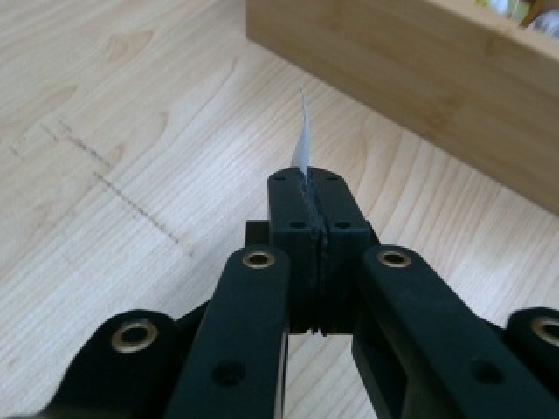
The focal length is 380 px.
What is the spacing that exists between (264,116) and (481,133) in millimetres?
119

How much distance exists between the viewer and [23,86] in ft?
0.751

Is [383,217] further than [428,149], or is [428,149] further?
[428,149]

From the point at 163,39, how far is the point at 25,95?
3.66 inches

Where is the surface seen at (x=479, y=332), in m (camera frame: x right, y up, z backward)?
(0.029, -0.018, -0.056)

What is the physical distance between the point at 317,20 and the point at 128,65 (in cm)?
12.3

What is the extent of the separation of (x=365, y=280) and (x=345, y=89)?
0.188 m

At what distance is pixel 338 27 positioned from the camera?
0.209 meters

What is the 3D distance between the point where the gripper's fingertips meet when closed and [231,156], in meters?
0.110

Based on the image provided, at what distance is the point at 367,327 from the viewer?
0.253ft

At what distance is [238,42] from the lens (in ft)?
0.846

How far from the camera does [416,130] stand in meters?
0.224

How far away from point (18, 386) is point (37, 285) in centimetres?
4.2

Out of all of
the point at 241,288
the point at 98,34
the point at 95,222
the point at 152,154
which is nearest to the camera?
the point at 241,288

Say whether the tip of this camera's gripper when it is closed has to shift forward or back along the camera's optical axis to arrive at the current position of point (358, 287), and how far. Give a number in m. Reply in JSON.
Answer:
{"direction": "back", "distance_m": 0.028}

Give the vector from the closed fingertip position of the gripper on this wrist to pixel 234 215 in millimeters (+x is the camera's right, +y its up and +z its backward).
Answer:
(-26, -8, -85)

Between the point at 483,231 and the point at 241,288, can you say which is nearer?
the point at 241,288

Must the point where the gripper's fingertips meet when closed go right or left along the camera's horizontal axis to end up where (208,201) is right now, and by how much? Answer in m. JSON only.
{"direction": "left", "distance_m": 0.040}

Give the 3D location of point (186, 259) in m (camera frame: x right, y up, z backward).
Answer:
(-0.045, -0.024, -0.180)

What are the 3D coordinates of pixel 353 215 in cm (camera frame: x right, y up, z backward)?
(1.7, -0.1, -8.8)

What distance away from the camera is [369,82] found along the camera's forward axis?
8.73 inches

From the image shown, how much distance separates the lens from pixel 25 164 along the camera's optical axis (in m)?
0.201

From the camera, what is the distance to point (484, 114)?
0.625 ft

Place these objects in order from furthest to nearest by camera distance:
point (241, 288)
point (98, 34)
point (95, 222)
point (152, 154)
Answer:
point (98, 34), point (152, 154), point (95, 222), point (241, 288)

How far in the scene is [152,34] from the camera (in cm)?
25.8

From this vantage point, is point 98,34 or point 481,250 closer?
point 481,250
